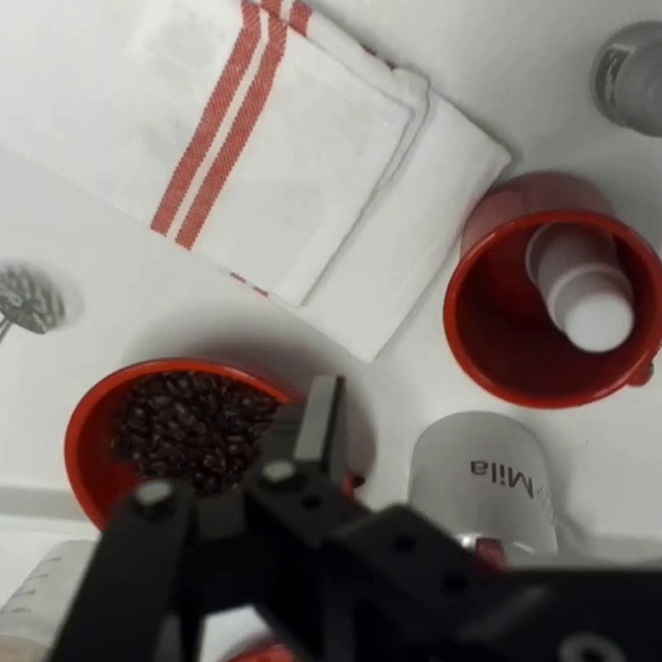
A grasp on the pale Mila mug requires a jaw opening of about 0.078 m.
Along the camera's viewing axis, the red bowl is 0.405 m out.
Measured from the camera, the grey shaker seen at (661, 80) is 0.253 m away.
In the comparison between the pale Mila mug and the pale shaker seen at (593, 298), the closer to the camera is the pale shaker.
